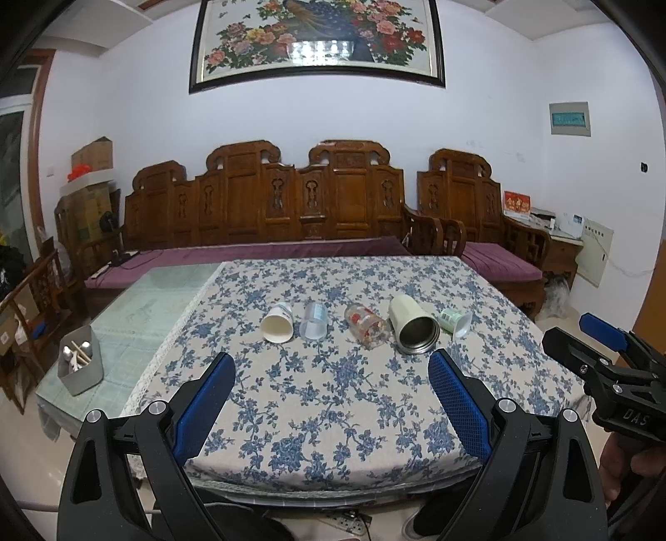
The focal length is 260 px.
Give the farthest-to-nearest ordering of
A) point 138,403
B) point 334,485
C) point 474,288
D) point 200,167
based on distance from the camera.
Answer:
point 200,167
point 474,288
point 138,403
point 334,485

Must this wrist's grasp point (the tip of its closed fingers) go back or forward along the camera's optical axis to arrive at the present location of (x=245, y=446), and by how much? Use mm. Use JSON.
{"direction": "forward", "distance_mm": 178}

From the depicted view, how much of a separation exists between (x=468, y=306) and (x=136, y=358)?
0.885 meters

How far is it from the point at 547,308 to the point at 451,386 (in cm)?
200.4

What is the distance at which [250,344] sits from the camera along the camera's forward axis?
20.87 inches

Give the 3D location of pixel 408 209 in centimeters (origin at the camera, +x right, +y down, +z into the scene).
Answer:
(45.3, -44.2, 145.7)

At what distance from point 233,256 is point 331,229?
62.7 cm

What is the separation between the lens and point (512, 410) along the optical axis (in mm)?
64

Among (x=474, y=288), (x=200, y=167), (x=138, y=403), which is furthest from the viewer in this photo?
(x=200, y=167)

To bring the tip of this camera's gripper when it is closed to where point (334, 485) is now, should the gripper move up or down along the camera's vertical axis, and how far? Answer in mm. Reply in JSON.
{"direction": "down", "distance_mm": 256}

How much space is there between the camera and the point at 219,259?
1.326m

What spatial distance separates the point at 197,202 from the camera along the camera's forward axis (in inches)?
59.76

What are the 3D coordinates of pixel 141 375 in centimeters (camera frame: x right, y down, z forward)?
(-41.3, 19.8, 41.1)

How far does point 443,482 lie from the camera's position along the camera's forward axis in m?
0.319

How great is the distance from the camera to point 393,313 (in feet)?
1.806

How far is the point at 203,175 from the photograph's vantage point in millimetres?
1480

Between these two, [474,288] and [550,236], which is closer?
[474,288]

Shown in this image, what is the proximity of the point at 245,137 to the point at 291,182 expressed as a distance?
0.465 meters

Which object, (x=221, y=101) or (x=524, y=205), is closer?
(x=221, y=101)

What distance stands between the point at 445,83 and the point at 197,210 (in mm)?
1990

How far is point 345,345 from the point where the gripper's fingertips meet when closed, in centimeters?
41.6

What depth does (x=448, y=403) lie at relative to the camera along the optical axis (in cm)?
9.2

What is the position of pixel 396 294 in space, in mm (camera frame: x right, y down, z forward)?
(184, 32, 735)

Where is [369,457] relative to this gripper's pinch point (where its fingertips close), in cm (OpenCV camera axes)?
(5.2, 21.4, 16.9)

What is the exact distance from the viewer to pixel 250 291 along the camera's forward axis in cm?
74.7

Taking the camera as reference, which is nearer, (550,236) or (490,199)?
(550,236)

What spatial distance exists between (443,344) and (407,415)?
0.218 metres
